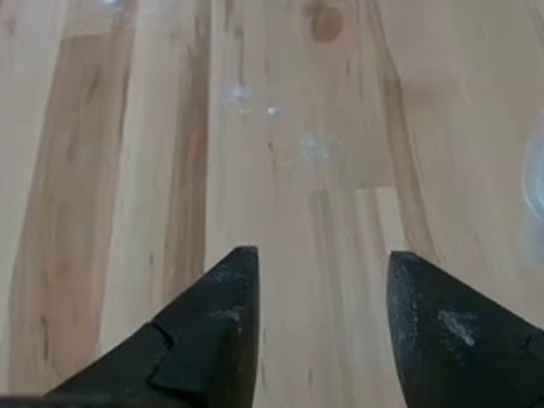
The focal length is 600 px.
Q: i need the depth for the spot at x=349, y=115
A: 29.5cm
Q: Depth reading at the spot at x=211, y=355?
A: 6.9cm
Q: What depth does the camera see the spot at x=417, y=74 at?
A: 30.3cm
Q: Which has more distance from the camera: the spot at x=172, y=84 or the spot at x=417, y=331?
A: the spot at x=172, y=84
Q: The spot at x=393, y=48 and the spot at x=172, y=84: distance?
A: 11.9cm
Q: So how far away from us is the spot at x=393, y=48 in this picture?
A: 31.3cm
Q: what is distance of the spot at x=65, y=4 to the camera
A: 35.7cm
Q: Please determine how far apart the spot at x=417, y=331 and the spot at x=349, y=115 are.
A: 21.4cm
